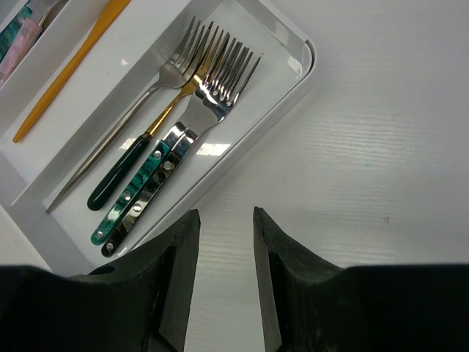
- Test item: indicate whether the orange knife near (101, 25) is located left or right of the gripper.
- Looks like left.
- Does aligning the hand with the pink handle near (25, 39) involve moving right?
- No.
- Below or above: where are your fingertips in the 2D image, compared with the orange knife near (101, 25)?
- In the 2D image, the fingertips are below the orange knife near (101, 25).
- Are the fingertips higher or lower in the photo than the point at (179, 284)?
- In the photo, the fingertips appear higher than the point at (179, 284).
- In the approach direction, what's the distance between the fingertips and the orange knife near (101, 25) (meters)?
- 0.191 meters ahead.
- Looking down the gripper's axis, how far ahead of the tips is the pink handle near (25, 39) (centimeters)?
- Something like 17.9 centimeters.
